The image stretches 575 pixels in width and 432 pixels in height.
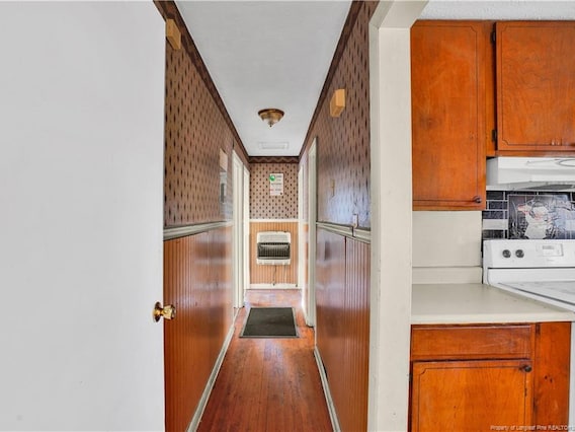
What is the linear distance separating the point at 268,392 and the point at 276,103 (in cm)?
224

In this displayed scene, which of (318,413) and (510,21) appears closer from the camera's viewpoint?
(510,21)

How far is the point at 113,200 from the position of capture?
72cm

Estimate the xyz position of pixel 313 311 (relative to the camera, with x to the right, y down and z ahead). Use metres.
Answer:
(0.28, 1.05, 3.47)

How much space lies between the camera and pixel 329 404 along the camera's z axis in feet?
6.72

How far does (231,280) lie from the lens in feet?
10.9

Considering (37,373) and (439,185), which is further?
(439,185)

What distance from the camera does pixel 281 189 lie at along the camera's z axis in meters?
5.17

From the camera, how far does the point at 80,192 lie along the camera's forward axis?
59 cm

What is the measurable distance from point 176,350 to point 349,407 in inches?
34.7

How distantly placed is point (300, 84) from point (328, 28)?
0.70 m

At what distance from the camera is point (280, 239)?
4933 millimetres

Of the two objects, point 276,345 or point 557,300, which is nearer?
point 557,300

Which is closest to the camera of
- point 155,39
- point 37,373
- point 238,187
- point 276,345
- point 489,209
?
point 37,373

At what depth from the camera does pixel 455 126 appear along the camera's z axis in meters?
1.46

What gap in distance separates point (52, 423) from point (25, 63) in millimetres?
585

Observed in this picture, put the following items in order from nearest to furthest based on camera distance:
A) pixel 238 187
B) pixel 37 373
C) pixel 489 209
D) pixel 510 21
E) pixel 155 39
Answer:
pixel 37 373 < pixel 155 39 < pixel 510 21 < pixel 489 209 < pixel 238 187

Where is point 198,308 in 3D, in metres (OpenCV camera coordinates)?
(-0.54, 0.56, 1.89)

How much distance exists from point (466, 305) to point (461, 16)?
128 centimetres

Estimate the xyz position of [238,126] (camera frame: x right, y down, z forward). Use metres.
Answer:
(-0.54, -0.97, 3.40)

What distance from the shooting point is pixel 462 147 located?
57.8 inches

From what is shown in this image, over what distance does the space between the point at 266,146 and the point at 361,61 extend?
10.1 ft

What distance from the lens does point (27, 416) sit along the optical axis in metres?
0.47
